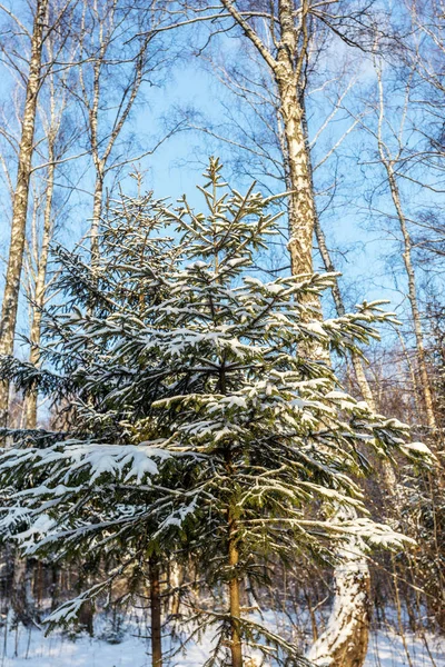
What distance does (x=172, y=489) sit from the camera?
131 inches

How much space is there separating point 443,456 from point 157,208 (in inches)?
167

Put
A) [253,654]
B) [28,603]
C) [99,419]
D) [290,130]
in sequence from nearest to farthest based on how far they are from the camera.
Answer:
[99,419] < [290,130] < [253,654] < [28,603]

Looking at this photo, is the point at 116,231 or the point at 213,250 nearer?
the point at 213,250

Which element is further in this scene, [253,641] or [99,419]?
[99,419]

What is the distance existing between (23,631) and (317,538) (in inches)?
327

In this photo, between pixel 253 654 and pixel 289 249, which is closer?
pixel 289 249

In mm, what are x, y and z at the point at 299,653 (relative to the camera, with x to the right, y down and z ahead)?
(507, 2098, 3197)

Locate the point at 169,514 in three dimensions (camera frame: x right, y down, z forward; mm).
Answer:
(-345, 1179, 3178)

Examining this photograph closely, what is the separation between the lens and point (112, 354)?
346cm

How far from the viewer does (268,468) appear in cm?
367

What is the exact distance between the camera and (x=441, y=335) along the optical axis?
5.81m

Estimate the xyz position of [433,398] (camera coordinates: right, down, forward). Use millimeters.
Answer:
(3103, 958, 7172)

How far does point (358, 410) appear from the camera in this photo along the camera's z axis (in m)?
2.96

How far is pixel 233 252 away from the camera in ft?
12.9

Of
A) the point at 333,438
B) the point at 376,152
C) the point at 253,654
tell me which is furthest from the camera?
the point at 376,152

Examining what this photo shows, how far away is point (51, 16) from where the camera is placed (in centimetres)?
1055

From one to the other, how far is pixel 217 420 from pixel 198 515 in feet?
1.94

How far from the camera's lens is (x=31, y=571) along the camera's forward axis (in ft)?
36.8

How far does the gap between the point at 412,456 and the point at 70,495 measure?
2.17 m

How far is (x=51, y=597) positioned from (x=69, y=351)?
28.7 ft

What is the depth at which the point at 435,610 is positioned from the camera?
609 centimetres

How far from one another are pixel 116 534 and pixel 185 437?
2.54 ft
